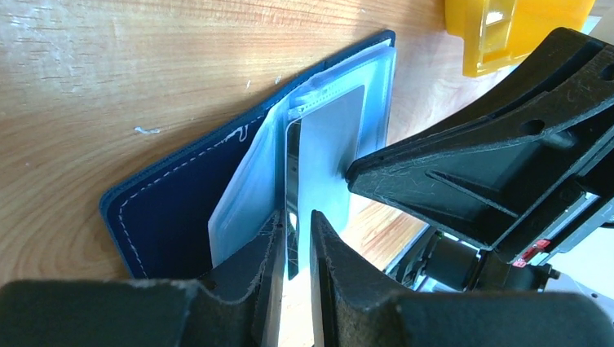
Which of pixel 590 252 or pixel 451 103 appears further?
pixel 590 252

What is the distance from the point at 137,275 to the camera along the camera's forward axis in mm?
101

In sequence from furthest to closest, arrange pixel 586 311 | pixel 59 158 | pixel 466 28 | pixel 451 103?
pixel 451 103 > pixel 466 28 > pixel 59 158 > pixel 586 311

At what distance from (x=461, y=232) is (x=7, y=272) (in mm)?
178

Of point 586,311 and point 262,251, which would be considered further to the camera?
point 262,251

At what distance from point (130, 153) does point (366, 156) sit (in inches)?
4.42

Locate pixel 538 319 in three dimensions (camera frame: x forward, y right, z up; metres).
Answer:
(0.031, 0.021, -0.013)

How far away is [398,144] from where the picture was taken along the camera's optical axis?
17.2 cm

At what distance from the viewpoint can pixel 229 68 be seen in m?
0.108

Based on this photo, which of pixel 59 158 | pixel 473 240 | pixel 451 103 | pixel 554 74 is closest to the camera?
pixel 59 158

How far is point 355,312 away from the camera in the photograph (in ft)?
0.140

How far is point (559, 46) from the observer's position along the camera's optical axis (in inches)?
6.25

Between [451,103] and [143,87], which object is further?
[451,103]

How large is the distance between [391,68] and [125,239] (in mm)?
150

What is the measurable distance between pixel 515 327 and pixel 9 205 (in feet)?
0.300

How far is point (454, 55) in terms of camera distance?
300 mm

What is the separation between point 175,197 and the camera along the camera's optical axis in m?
0.104

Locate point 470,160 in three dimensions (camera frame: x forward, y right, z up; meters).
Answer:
(0.163, 0.075, 0.006)

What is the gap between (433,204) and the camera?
0.181 metres

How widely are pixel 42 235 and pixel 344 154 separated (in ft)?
0.416

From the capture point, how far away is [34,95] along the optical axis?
6.9 centimetres

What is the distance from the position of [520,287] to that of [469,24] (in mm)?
335

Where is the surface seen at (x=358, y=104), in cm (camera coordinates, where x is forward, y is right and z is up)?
(17.0, 2.5, 3.3)
